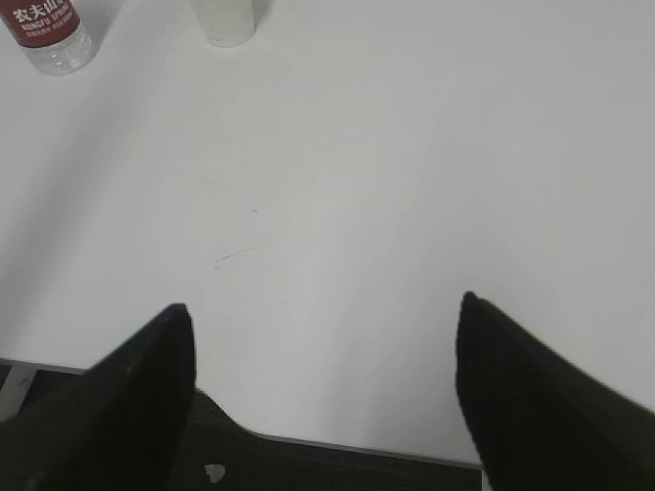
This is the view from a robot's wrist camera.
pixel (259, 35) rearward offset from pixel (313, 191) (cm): 12.4
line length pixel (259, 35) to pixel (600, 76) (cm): 33.8
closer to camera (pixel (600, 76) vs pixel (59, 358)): pixel (59, 358)
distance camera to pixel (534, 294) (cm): 34.9
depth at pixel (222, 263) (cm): 38.2
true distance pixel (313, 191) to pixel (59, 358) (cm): 22.0
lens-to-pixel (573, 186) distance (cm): 39.7
